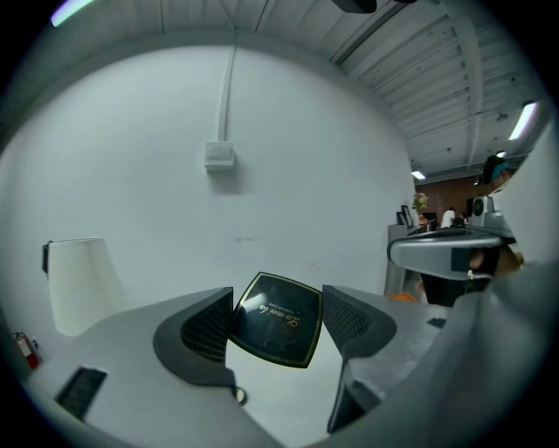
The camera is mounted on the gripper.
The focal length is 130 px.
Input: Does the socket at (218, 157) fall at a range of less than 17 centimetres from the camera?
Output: No.
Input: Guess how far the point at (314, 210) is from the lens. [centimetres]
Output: Close to 52.3 centimetres.
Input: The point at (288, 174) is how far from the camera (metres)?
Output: About 0.481 metres from the camera.
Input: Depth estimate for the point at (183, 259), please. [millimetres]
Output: It's about 341 millimetres away.
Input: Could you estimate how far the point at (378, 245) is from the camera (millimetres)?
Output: About 730 millimetres.
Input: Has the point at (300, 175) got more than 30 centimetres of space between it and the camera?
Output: Yes.
